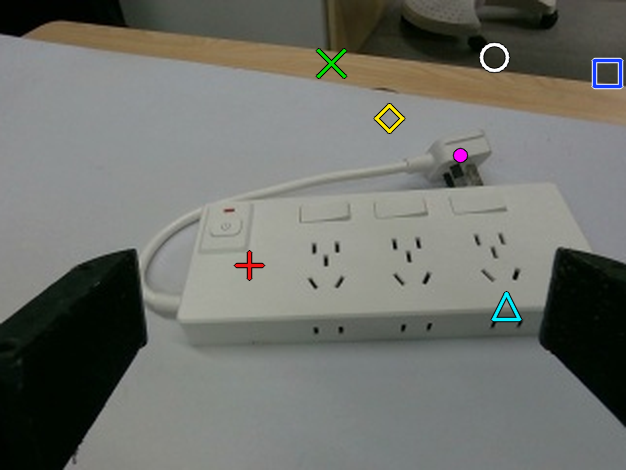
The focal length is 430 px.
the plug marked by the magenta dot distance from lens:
26.6 centimeters
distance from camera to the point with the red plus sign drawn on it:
23.0 centimeters
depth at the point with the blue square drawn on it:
149.6 centimeters
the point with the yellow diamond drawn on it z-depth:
35.0 centimeters
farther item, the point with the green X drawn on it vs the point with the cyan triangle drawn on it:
The point with the green X drawn on it
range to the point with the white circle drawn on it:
163.1 centimeters
